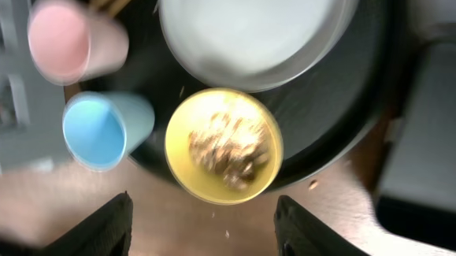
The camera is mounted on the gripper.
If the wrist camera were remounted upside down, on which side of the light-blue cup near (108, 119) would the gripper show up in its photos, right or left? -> Left.
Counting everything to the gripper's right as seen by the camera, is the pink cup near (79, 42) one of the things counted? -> No.
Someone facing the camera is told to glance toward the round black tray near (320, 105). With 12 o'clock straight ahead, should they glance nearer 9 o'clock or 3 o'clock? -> 9 o'clock.
